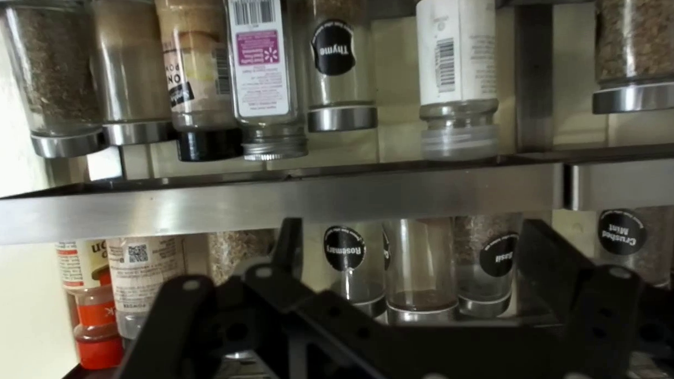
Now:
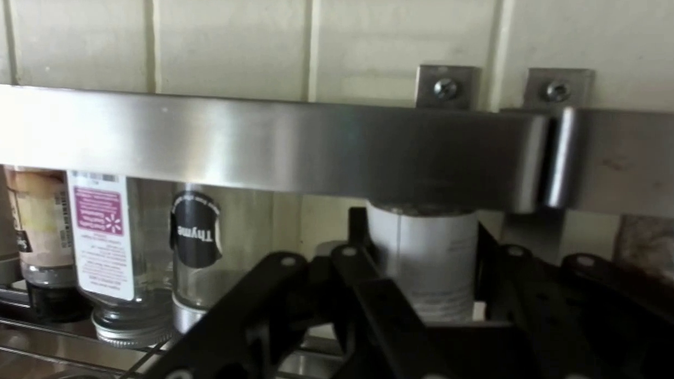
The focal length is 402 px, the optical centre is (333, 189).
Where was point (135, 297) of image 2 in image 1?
[289, 110]
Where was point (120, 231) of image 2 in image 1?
[277, 59]
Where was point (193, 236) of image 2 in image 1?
[334, 51]
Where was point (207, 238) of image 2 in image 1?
[344, 51]
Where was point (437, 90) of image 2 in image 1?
out of view
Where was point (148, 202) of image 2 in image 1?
[294, 38]
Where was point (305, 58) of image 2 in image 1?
out of view
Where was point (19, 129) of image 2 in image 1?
out of view
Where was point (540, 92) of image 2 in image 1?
out of view
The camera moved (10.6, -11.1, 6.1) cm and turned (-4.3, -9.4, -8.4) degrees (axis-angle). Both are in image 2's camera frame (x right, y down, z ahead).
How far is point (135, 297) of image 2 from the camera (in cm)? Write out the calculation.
In image 1: (289, 110)
Lens distortion: small
Corrected for the turn = (289, 110) rotated by (4.3, 9.4, 8.4) degrees = (369, 78)
Parallax in x = 369 − 135 = 234 px
Pixels from centre = 369 − 333 = 36 px
Depth = (focal length × move right − pixels from centre × move ahead) / parallax = (402 × 10.6 − 36 × 6.1) / 234 = (4261.2 − 219.6) / 234 = 4041.6 / 234 = 17.3 cm
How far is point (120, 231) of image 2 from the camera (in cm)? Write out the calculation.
In image 1: (277, 59)
Lens distortion: small
Corrected for the turn = (277, 59) rotated by (4.3, 9.4, 8.4) degrees = (365, 24)
Parallax in x = 365 − 120 = 245 px
Pixels from centre = 365 − 333 = 32 px
Depth = (focal length × move right − pixels from centre × move ahead) / parallax = (402 × 10.6 − 32 × 6.1) / 245 = (4261.2 − 195.2) / 245 = 4066 / 245 = 16.6 cm
